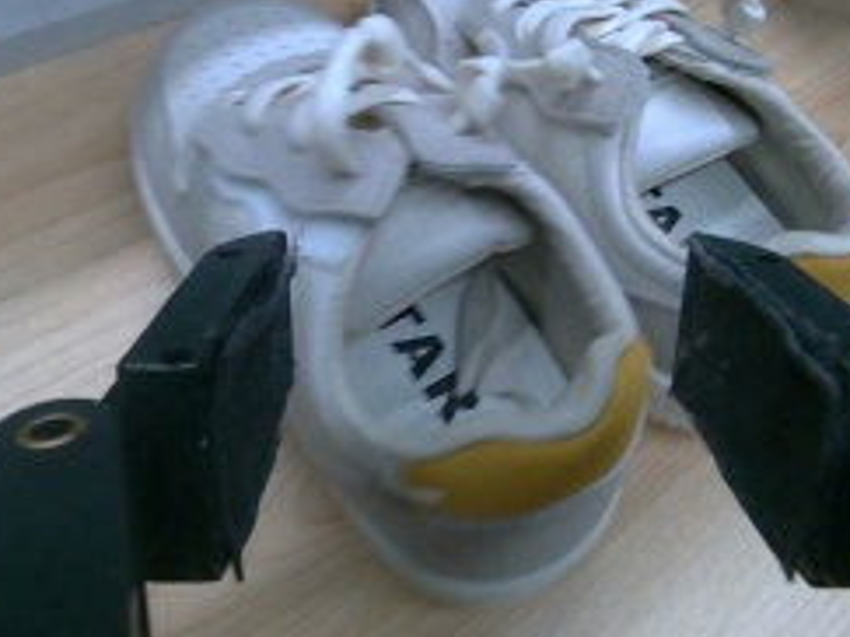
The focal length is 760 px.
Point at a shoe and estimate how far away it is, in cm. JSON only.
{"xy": [470, 358], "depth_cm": 16.7}
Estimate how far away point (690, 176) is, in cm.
17.4
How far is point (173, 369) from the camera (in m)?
0.070
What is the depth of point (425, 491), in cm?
11.8
